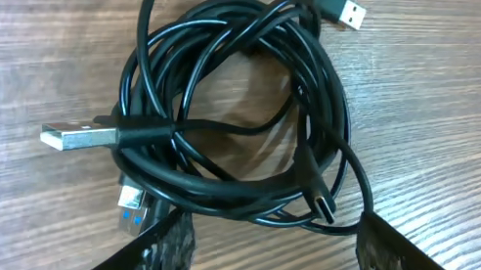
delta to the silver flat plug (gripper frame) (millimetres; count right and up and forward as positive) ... -53, 30, 2
